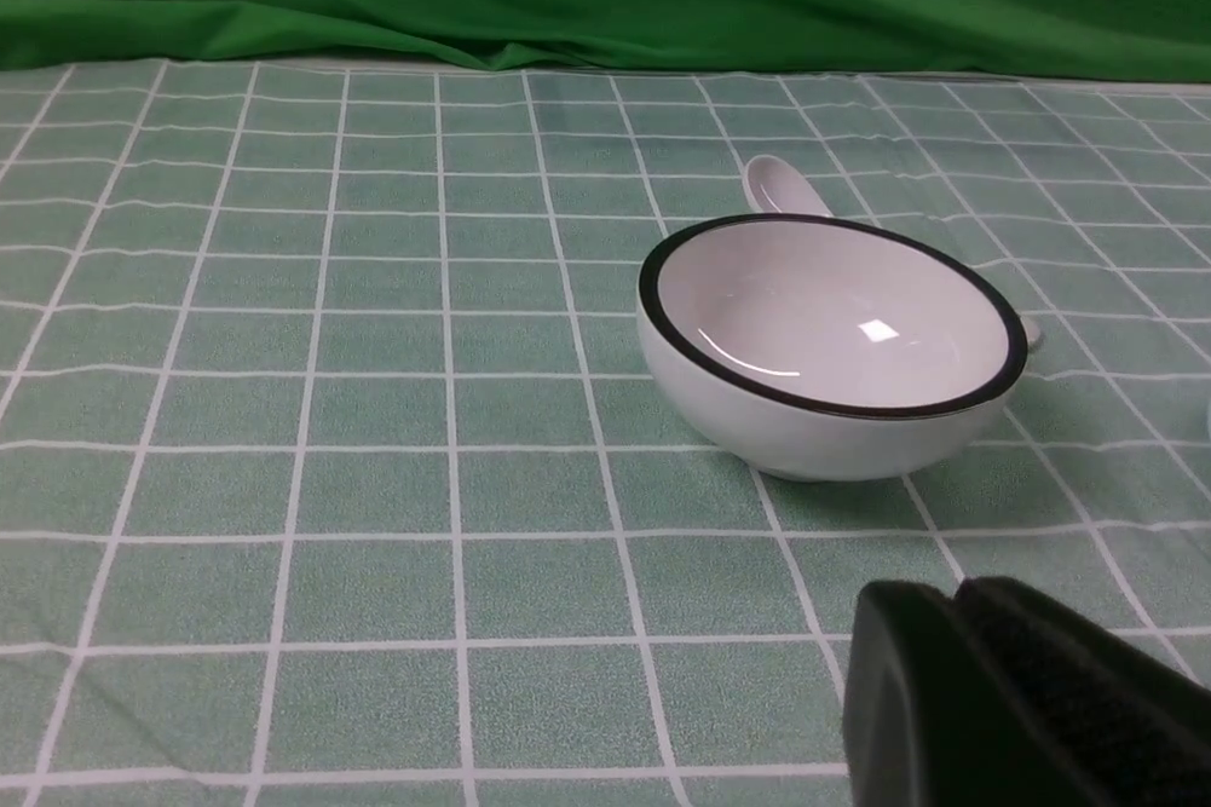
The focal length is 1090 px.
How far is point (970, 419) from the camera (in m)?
0.297
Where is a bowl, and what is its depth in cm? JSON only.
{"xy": [838, 349], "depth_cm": 36.1}
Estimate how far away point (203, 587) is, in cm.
29.6
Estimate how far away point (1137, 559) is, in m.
0.326
